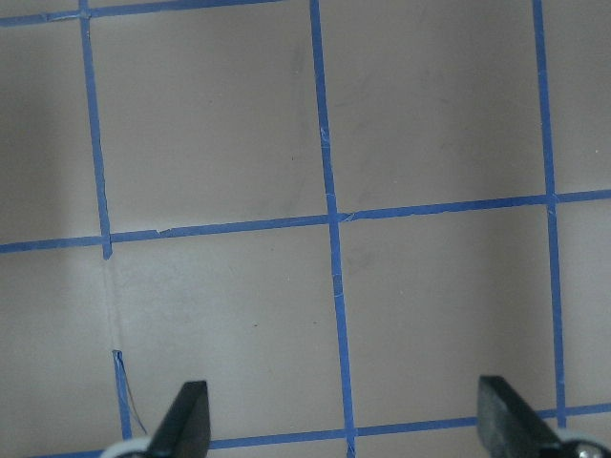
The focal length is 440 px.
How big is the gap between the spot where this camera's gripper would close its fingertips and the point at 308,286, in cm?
32.4

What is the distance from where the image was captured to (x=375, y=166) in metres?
0.477

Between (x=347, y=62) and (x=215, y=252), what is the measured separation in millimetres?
248

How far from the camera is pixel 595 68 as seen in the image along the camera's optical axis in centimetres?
47.4

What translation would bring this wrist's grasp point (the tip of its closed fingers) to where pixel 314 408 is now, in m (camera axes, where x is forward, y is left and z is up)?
(0.331, 0.007, -0.144)

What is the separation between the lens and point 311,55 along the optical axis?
470 mm

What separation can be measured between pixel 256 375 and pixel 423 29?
0.417 m

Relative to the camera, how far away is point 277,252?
0.481 meters

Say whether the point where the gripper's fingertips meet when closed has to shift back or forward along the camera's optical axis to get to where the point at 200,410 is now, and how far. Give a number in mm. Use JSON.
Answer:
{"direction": "back", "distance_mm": 25}

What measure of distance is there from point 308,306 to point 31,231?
311 millimetres

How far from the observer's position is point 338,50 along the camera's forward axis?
0.470 m

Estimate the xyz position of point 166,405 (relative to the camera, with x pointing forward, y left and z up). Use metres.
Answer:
(0.488, 0.160, -0.200)

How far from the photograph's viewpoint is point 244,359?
48.7 cm

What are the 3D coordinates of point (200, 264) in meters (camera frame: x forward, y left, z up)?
(0.480, 0.121, -0.042)

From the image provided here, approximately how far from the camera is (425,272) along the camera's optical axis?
484 mm

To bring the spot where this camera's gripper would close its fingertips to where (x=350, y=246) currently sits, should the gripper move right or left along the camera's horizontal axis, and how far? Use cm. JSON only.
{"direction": "right", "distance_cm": 3.2}

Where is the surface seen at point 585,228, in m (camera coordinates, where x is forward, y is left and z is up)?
(0.484, -0.302, -0.003)

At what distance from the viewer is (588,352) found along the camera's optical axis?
0.492 m

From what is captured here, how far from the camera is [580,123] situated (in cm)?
47.7

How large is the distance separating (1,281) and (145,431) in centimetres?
22.8

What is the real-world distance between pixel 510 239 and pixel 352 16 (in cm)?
29.5

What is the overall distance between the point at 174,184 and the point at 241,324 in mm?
169
